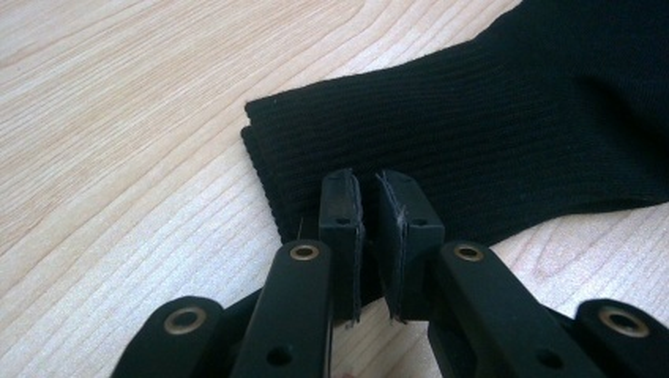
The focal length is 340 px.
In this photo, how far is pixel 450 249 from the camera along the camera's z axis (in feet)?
0.229

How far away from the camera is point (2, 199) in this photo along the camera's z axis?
131 millimetres

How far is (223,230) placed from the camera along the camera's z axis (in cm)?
12.0

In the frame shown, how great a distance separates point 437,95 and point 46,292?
0.494 feet

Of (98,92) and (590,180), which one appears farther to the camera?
(98,92)

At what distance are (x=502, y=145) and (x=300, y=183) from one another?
0.064 m

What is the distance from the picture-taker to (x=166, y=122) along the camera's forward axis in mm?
142

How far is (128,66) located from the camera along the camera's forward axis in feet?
0.514

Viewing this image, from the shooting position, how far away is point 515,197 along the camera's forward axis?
0.329ft

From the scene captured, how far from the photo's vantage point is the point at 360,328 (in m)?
0.104

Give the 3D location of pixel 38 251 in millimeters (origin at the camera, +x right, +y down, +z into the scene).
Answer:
(-106, 22, 121)

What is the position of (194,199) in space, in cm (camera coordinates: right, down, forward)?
(-5.2, 0.4, 12.6)

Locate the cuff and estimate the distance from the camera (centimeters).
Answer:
(332,148), 10.5 centimeters

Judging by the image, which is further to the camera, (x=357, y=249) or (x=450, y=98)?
(x=450, y=98)

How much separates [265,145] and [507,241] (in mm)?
79

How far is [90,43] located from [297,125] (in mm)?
130

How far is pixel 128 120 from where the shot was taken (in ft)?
0.470

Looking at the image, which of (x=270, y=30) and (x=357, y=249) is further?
(x=270, y=30)
